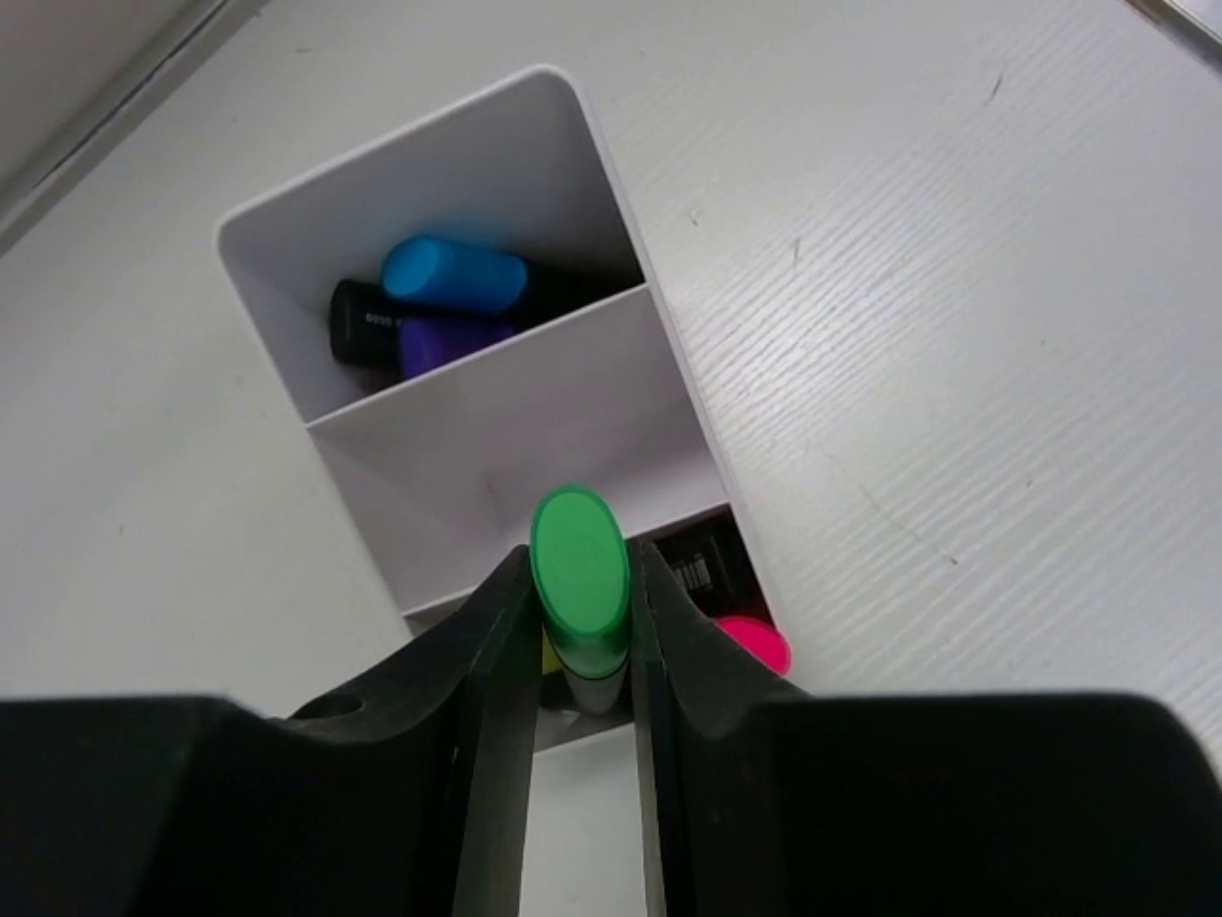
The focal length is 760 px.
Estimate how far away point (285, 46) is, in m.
0.350
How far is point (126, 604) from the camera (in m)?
0.327
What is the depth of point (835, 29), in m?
0.290
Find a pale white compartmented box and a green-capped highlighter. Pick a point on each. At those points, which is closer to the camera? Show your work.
Pale white compartmented box: pixel (443, 459), depth ≈ 23.0 cm
Green-capped highlighter: pixel (579, 554), depth ≈ 12.4 cm
Depths: 12.4 < 23.0
Answer: green-capped highlighter
